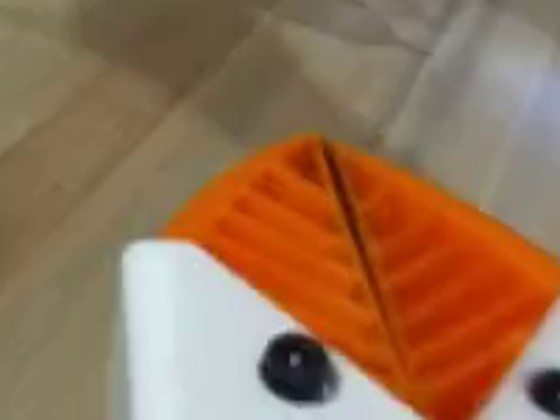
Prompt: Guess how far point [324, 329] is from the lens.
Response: I'd say 0.137m.

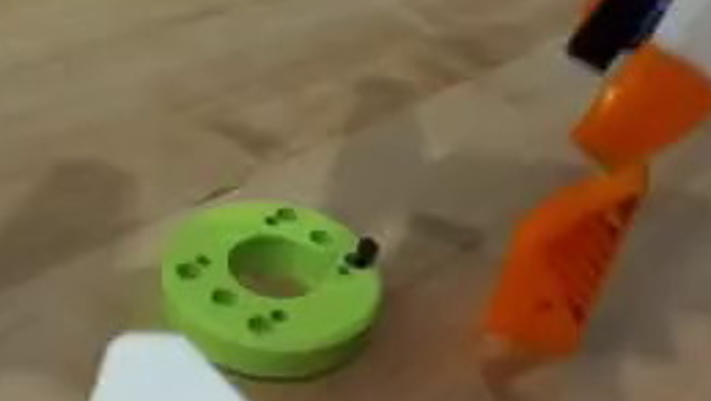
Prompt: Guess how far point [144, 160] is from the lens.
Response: I'd say 0.471m.

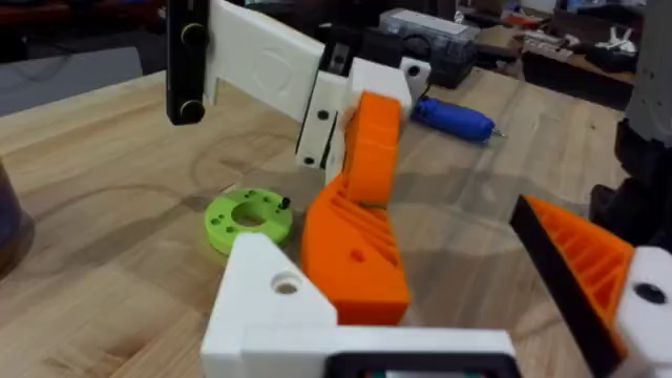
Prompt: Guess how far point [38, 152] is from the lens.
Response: I'd say 0.452m.

